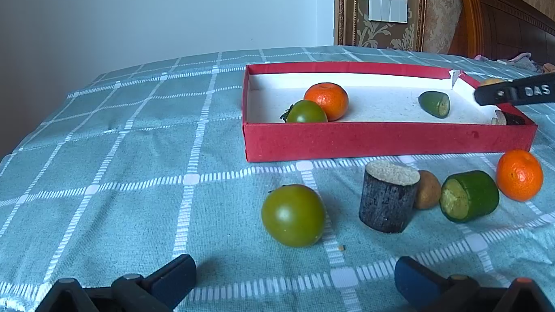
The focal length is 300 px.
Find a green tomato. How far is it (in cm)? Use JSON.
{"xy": [292, 210], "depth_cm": 15.5}
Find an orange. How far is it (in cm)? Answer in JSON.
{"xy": [519, 173], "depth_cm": 19.0}
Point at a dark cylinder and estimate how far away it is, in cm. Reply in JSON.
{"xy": [386, 208], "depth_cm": 17.2}
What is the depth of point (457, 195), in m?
0.179
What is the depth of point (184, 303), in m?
0.138
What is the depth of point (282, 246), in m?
0.171
